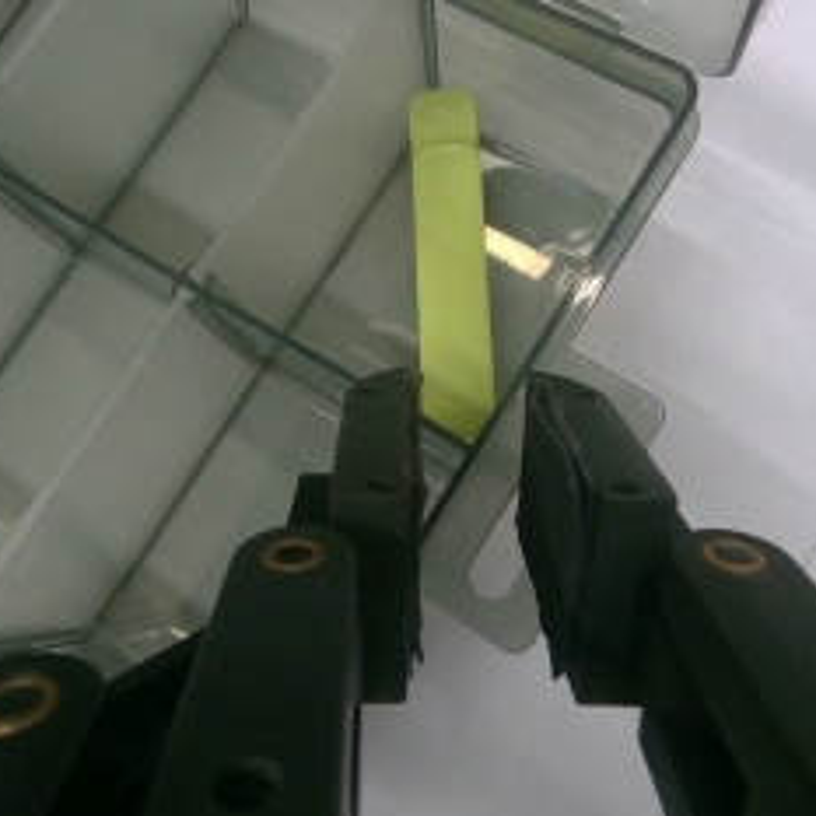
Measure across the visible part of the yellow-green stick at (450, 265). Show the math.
Actual span ≈ 1.2 cm
Edges: (418, 267), (484, 264)
Span in pixels = √((484 - 418)² + (267 - 264)²) = 66 px
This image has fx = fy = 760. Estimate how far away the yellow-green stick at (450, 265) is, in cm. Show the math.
Distance from the camera = focal length × actual span / span in pixels = 760 × 1.2 / 66 = 13.8 cm
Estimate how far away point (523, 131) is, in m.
0.155
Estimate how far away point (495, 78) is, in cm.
15.4
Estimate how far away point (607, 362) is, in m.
0.146
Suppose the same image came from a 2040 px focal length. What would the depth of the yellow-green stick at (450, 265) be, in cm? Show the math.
Distance from the camera = focal length × actual span / span in pixels = 2040 × 1.2 / 66 = 37.1 cm
